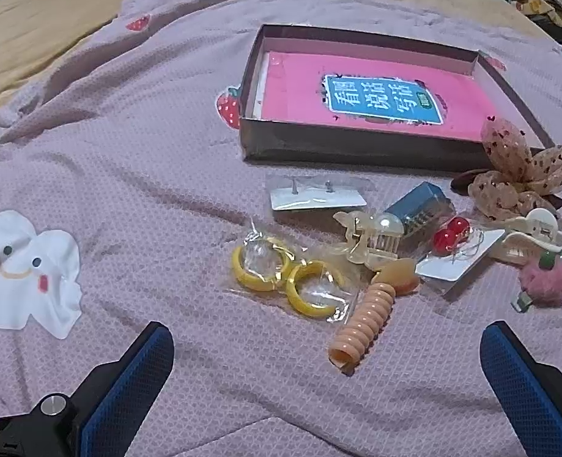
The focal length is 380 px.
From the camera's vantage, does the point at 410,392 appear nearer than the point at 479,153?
Yes

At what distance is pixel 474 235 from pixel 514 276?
4.6 centimetres

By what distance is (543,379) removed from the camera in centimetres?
7.0

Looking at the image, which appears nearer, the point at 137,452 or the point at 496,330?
the point at 496,330

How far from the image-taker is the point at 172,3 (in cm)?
52.9

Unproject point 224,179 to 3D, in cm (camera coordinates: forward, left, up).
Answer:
(29.1, 4.4, 3.8)

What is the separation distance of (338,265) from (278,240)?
4.4 centimetres

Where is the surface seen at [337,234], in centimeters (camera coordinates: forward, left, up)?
(26.1, -3.9, -0.4)

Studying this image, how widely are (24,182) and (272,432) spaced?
0.290m

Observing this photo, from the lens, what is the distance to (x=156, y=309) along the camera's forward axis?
0.219 meters

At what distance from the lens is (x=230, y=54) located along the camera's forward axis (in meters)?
0.427

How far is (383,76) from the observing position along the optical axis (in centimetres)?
41.7

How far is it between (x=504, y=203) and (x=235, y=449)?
0.243 m

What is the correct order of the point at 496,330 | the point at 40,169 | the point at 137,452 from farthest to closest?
the point at 40,169 → the point at 137,452 → the point at 496,330

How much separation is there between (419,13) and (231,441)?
749 mm

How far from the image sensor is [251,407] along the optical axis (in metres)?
0.184

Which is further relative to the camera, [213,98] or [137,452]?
[213,98]

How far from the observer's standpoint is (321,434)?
0.571 ft

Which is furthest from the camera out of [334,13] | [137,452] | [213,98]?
[334,13]

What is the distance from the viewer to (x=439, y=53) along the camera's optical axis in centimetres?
44.2

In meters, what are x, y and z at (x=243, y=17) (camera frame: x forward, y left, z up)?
(0.519, 0.067, 0.326)

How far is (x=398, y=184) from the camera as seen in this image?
29.7 cm

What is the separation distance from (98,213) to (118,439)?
8.81 inches
